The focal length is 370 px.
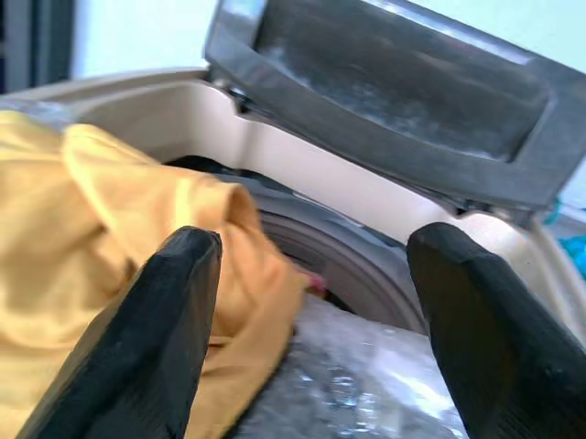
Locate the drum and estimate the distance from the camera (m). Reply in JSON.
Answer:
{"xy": [356, 256], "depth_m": 0.508}

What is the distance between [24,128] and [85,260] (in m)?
0.09

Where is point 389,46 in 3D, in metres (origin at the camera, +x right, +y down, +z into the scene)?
(0.104, -0.190, 0.411)

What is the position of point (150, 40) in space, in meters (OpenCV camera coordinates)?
(-0.259, -0.311, 0.649)

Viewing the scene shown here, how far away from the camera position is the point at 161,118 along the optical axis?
0.42m

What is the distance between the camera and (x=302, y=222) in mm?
503

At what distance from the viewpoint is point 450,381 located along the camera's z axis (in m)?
0.08

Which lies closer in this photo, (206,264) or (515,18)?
(206,264)

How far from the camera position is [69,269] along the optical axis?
14.4 centimetres

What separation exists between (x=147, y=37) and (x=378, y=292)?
1.906ft

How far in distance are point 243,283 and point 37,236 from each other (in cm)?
8.4

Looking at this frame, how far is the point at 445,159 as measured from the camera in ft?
1.40

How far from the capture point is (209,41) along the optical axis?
438 mm

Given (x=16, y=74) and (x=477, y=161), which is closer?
(x=477, y=161)

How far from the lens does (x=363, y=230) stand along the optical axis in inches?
19.67

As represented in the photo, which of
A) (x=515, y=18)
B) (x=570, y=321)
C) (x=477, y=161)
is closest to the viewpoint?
(x=570, y=321)

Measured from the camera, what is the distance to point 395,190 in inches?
17.34

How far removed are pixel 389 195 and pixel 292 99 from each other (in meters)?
0.16
